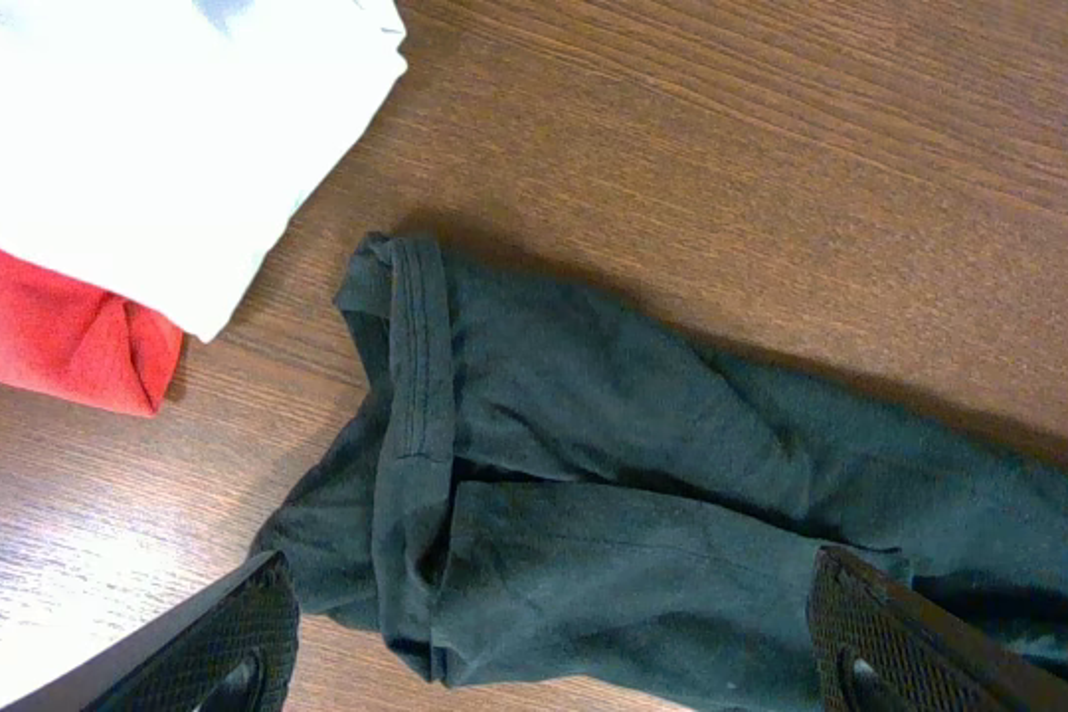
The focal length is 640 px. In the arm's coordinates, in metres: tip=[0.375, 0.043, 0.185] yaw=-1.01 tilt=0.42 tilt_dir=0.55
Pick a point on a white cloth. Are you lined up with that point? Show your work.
White cloth: at (141, 125)
Spot straight below the gripper: (554, 421)
Error right in the image: about -0.143 m
Error up in the image: about 0.109 m
Image right, in the arm's axes = (cos(yaw), sin(yaw)) = (cos(-1.01), sin(-1.01)) = (0.532, -0.847)
Image up, in the arm's axes = (-sin(yaw), cos(yaw)) = (0.847, 0.532)
Move = error right * image right + error up * image up = -0.143 * (0.532, -0.847) + 0.109 * (0.847, 0.532) = (0.016, 0.179) m
Goal = tip + move = (0.375, 0.043) + (0.016, 0.179) = (0.391, 0.222) m
Distance to move = sqrt(0.016^2 + 0.179^2) = 0.180 m
Lined up (within 0.02 m)? 0.180 >= 0.02, so no
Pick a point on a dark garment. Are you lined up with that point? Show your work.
Dark garment: at (570, 503)
Spot straight below the gripper: (554, 421)
Error right in the image: about 0.007 m
Error up in the image: about -0.033 m
Image right, in the arm's axes = (cos(yaw), sin(yaw)) = (cos(-1.01), sin(-1.01)) = (0.532, -0.847)
Image up, in the arm's axes = (-sin(yaw), cos(yaw)) = (0.847, 0.532)
Move = error right * image right + error up * image up = 0.007 * (0.532, -0.847) + (-0.033) * (0.847, 0.532) = (-0.024, -0.023) m
Goal = tip + move = (0.375, 0.043) + (-0.024, -0.023) = (0.351, 0.020) m
Distance to move = sqrt((-0.024)^2 + (-0.023)^2) = 0.033 m
Lined up (within 0.02 m)? 0.033 >= 0.02, so no
